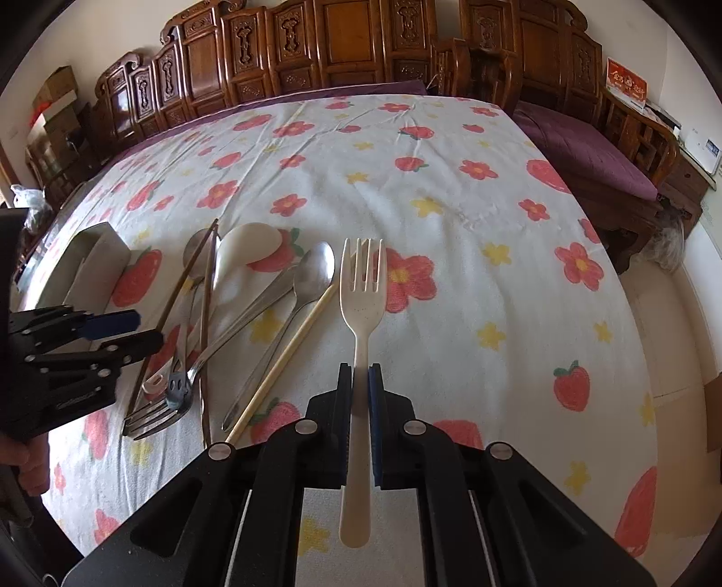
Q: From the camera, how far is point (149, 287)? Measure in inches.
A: About 8.5 inches
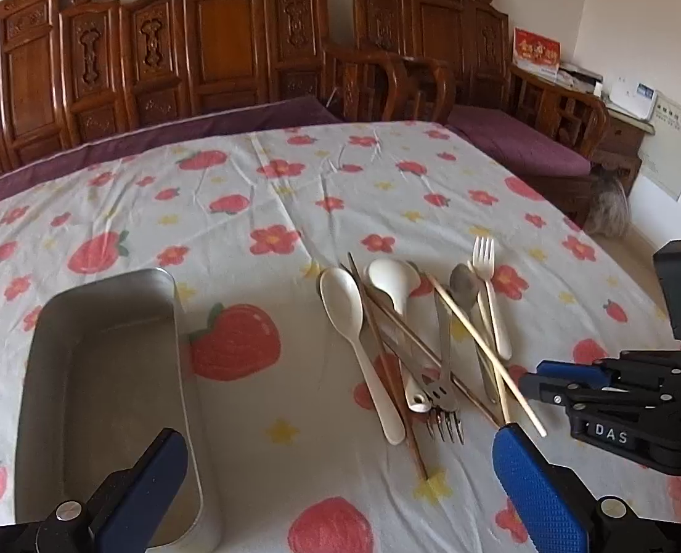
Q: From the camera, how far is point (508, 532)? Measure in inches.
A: About 7.1 inches
